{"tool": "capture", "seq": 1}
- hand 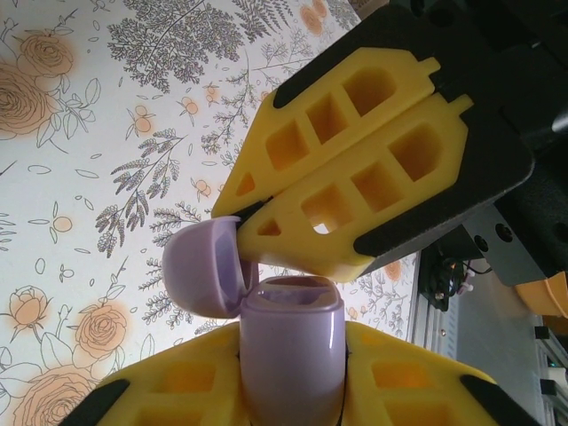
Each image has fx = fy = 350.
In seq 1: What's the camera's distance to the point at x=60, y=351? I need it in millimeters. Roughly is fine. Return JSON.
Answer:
{"estimate_mm": 183}
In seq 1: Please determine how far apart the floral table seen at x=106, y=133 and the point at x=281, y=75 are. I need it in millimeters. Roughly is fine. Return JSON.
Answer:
{"estimate_mm": 208}
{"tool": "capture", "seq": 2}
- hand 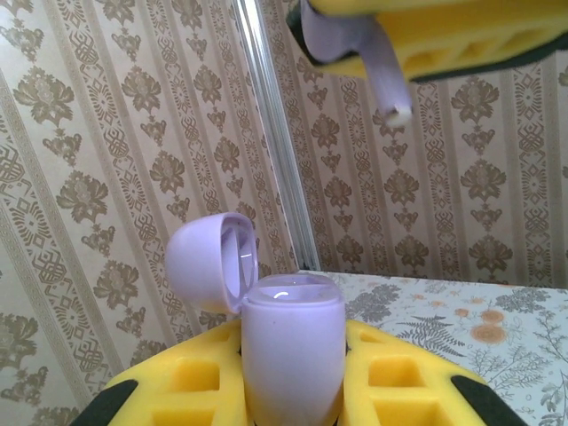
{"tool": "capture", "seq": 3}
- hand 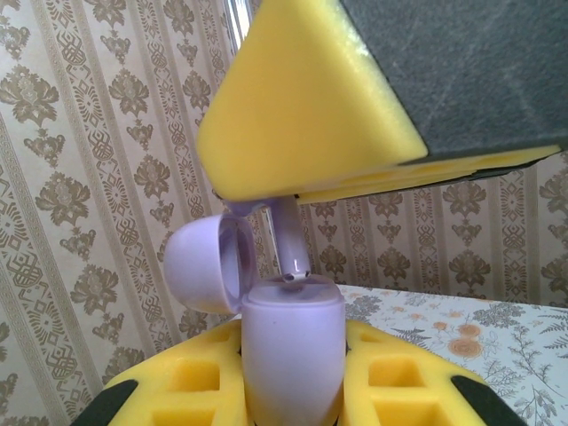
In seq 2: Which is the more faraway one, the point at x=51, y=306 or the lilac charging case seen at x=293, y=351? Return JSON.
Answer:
{"estimate": "point at x=51, y=306"}
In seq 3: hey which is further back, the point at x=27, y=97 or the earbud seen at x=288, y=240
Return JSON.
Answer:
{"estimate": "point at x=27, y=97"}
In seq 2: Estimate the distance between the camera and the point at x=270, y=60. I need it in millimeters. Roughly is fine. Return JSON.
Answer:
{"estimate_mm": 739}
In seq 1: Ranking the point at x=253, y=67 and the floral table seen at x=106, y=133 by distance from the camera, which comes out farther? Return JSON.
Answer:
{"estimate": "point at x=253, y=67"}
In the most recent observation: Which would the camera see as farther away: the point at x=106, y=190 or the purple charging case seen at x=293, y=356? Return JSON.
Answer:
{"estimate": "point at x=106, y=190"}
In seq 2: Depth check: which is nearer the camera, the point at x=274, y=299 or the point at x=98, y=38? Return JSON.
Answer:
{"estimate": "point at x=274, y=299"}
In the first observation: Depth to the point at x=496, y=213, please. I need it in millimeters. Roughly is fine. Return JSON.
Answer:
{"estimate_mm": 107}
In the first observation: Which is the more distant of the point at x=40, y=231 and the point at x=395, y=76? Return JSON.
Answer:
{"estimate": "point at x=40, y=231"}
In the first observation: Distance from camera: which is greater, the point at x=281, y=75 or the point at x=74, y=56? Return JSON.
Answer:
{"estimate": "point at x=281, y=75"}
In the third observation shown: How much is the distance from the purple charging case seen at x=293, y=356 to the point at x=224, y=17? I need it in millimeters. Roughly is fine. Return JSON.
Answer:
{"estimate_mm": 799}
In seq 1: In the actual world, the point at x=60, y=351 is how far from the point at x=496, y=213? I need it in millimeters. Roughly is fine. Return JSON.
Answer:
{"estimate_mm": 214}
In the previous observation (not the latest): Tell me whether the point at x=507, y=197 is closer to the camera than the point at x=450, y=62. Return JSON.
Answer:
{"estimate": false}
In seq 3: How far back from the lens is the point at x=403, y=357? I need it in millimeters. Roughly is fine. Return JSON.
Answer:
{"estimate_mm": 68}
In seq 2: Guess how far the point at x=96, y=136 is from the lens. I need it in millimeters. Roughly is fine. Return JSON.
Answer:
{"estimate_mm": 493}
